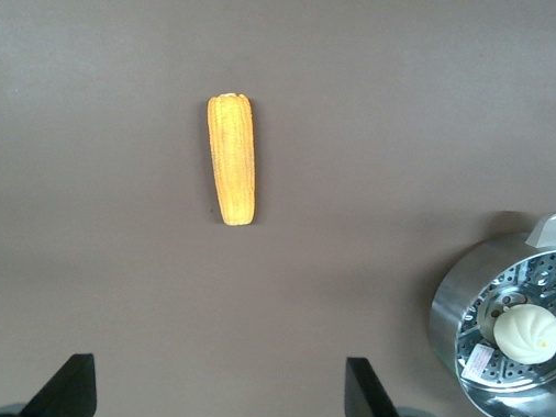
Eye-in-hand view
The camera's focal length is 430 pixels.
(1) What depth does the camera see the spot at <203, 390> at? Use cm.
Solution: 59.2cm
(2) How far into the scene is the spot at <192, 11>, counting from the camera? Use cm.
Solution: 48.8cm
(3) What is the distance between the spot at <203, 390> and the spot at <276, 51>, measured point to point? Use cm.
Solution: 46.4cm
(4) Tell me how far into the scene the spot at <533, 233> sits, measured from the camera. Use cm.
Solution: 51.8cm
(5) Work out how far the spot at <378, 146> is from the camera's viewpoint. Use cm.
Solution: 53.9cm
